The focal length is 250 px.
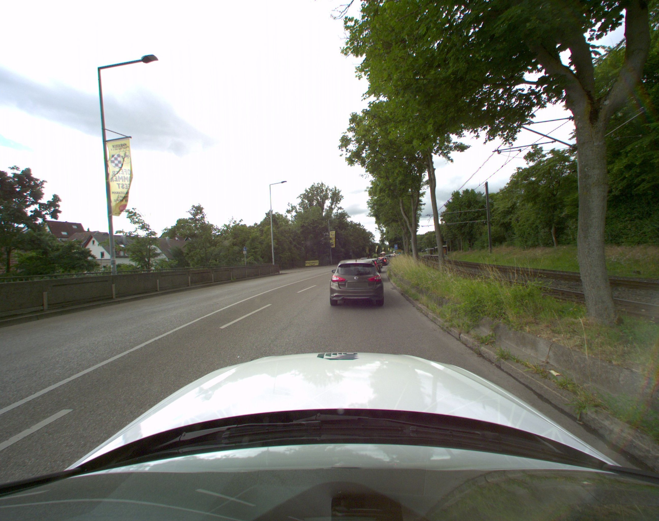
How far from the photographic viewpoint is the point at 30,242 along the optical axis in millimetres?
12169

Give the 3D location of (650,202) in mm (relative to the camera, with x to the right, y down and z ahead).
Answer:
(19158, -3360, 14920)

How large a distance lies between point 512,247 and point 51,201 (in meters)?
44.5

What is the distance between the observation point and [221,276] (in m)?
16.8

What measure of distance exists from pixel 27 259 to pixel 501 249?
43650mm

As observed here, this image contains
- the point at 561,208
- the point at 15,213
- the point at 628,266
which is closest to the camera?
the point at 15,213

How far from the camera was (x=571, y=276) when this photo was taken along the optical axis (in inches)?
560

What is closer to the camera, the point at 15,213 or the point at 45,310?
the point at 45,310

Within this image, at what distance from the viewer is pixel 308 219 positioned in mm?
58839

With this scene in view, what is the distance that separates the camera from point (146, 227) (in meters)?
20.9

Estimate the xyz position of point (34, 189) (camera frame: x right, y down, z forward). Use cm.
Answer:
(-1639, -372, 1347)

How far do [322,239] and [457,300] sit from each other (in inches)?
1831

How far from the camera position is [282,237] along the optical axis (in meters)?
40.7

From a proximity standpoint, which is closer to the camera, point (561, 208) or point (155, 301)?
point (155, 301)

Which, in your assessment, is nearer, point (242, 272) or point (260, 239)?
point (242, 272)

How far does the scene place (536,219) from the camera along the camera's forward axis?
24857 mm

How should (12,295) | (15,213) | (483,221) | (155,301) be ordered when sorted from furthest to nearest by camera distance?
(483,221) → (15,213) → (155,301) → (12,295)

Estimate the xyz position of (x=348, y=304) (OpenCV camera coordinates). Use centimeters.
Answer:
(47, 151, 826)

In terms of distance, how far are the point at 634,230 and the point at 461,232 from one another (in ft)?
113

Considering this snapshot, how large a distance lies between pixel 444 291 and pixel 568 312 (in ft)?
8.79

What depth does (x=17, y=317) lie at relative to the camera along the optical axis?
6376mm

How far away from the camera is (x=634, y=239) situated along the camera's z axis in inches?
647

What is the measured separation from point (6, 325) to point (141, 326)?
3.53 metres
